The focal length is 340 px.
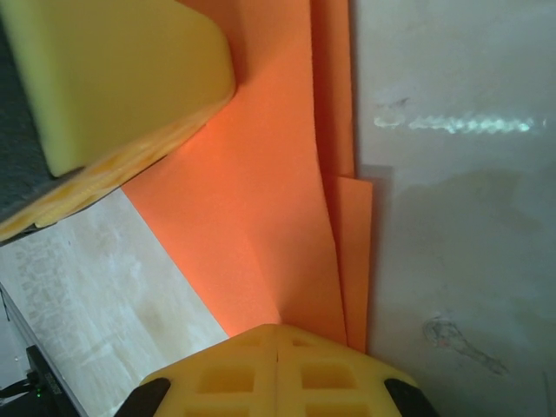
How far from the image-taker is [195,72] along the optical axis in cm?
6.2

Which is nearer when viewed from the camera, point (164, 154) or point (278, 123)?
point (278, 123)

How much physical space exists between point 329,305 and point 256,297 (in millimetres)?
25

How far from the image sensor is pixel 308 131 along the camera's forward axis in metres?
0.07

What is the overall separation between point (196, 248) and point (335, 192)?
0.188 feet

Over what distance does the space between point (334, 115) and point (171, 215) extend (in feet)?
0.23

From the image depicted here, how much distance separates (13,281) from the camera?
1.439 ft

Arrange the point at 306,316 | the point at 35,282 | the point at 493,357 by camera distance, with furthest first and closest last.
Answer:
the point at 35,282 → the point at 306,316 → the point at 493,357

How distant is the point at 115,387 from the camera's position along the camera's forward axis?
0.22 m

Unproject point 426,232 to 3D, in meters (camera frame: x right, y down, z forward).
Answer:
(0.027, 0.004, 0.062)

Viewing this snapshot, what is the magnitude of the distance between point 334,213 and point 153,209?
0.08 meters

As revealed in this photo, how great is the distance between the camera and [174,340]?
0.14 metres

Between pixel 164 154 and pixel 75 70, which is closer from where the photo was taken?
pixel 75 70

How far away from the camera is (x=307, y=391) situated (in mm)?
59

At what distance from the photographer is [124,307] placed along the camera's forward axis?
0.18m

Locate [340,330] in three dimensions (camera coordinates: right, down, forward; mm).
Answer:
(14, 27, 78)

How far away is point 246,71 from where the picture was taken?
7.6 cm

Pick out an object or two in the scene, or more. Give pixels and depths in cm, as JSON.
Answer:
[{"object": "folded orange paper", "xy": [261, 200], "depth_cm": 8.4}]
